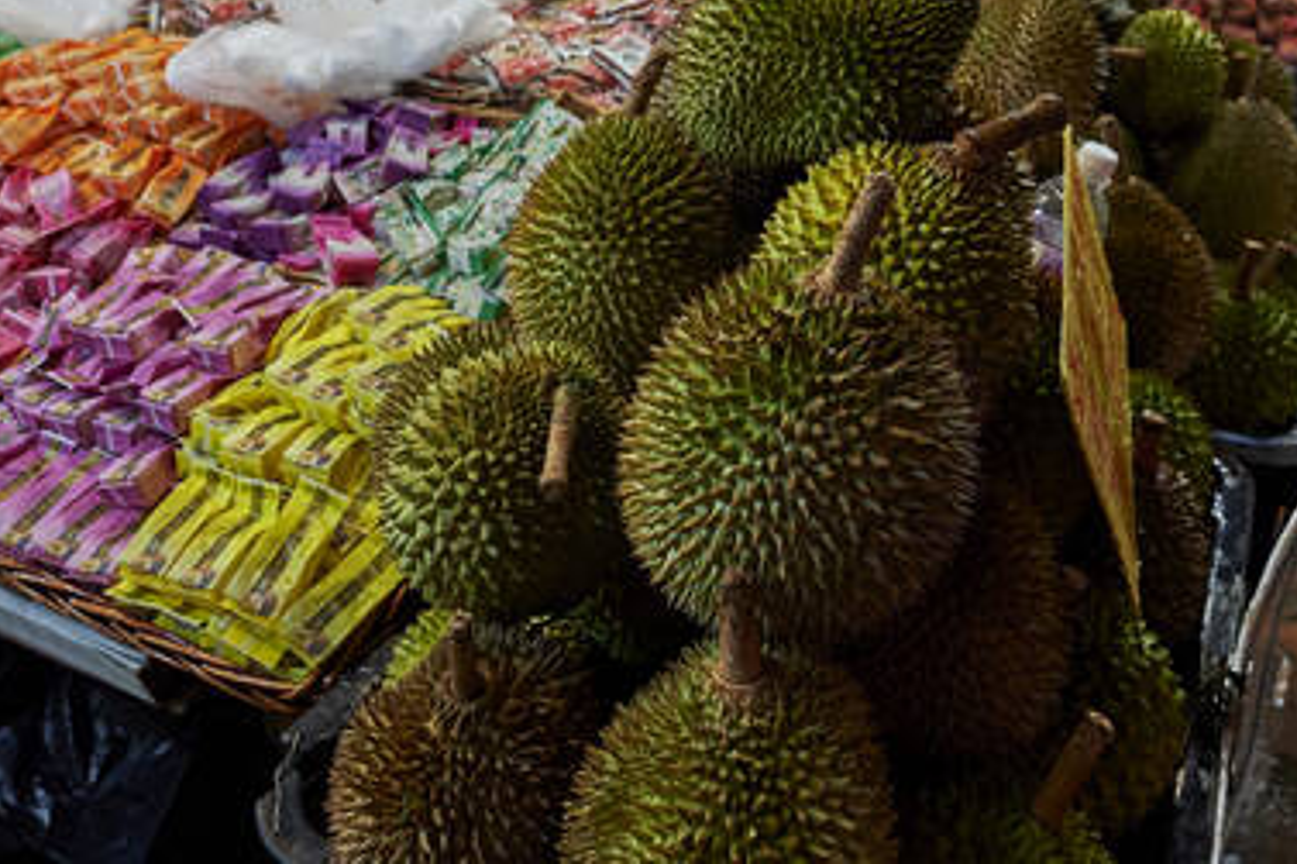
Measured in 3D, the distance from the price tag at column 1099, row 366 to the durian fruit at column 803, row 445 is 20.8 centimeters.
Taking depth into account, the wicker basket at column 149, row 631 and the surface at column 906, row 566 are 69.4 centimeters apart.
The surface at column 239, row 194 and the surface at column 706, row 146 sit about 84.0 centimeters from each other.
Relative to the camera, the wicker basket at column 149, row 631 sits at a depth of 133.5 centimeters.
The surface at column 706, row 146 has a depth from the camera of 106.9 centimeters.
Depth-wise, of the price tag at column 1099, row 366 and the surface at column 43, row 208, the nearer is the price tag at column 1099, row 366.
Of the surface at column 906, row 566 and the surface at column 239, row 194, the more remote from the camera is the surface at column 239, row 194.
